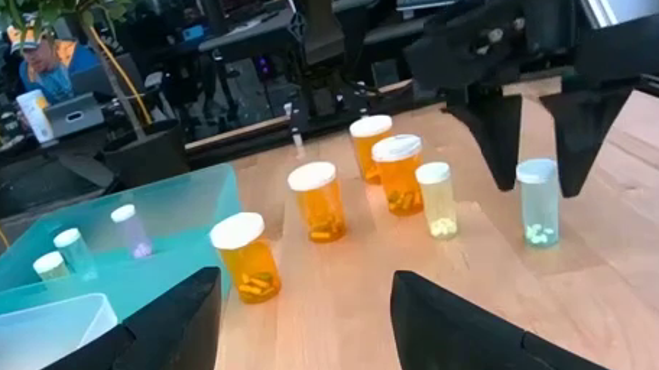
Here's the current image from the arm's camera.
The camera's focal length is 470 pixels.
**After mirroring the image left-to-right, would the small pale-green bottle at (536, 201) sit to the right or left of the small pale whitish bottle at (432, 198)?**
Left

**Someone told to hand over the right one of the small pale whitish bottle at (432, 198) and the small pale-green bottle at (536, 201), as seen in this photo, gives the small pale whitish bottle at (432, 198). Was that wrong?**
Yes

